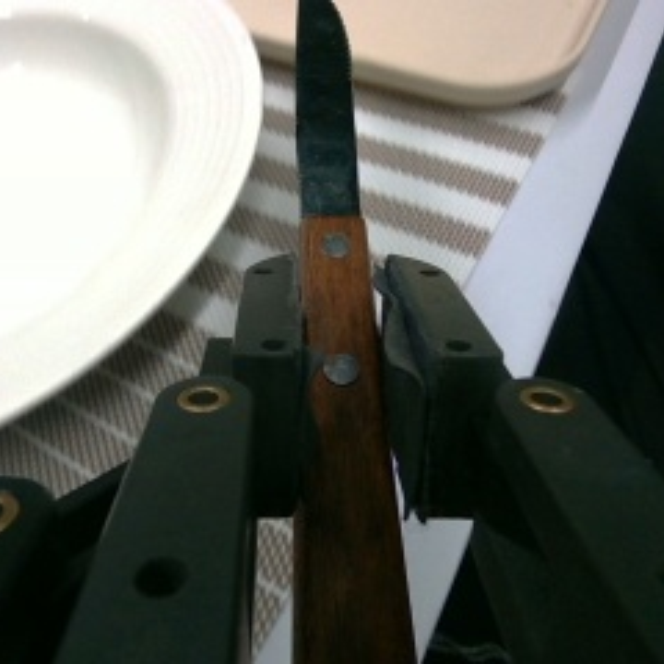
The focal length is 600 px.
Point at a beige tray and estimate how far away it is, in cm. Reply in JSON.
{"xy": [463, 51], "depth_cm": 22.3}
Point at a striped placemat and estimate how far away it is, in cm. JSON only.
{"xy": [446, 156], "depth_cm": 20.1}
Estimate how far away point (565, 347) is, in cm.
16.7
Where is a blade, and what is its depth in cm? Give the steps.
Location: (327, 159)
Edge pixels: (297, 109), (352, 106)
Size in pixels = √((352 - 297)² + (109 - 106)²) = 55 px
Physical size ≈ 1.3 cm
Distance = focal length × physical size / size in pixels = 600 × 1.3 / 55 = 14.2 cm
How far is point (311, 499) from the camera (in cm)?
8.8
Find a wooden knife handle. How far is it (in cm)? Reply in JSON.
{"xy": [352, 612], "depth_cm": 7.9}
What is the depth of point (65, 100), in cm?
22.3
